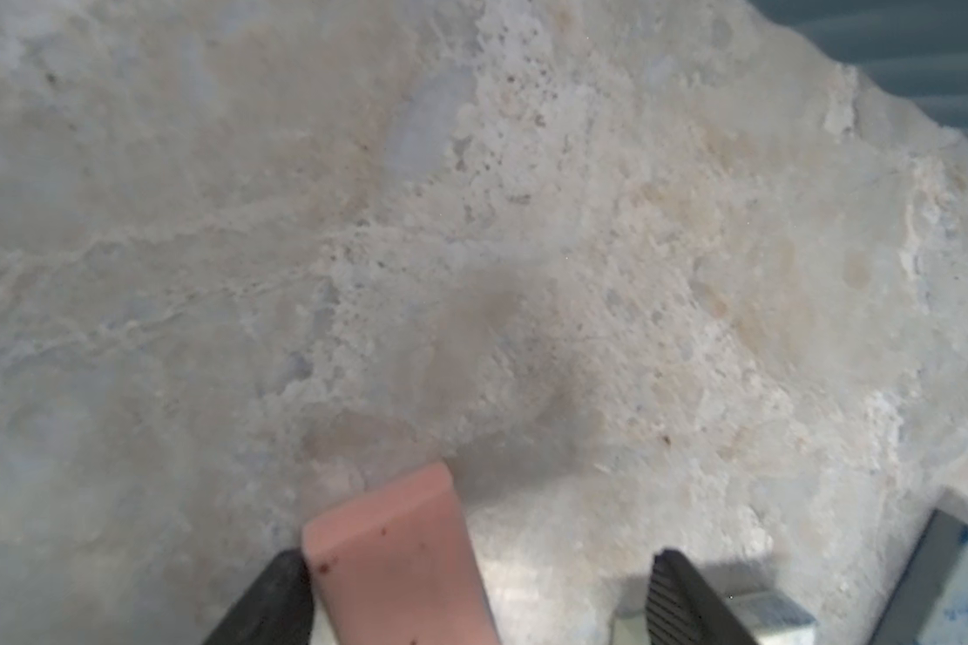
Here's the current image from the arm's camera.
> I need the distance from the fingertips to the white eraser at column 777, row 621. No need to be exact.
0.07 m
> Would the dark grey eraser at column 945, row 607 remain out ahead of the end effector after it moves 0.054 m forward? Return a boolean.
False
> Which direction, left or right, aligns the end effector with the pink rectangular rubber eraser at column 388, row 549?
Left
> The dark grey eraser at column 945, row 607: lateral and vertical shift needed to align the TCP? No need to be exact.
Right by 0.11 m, down by 0.05 m
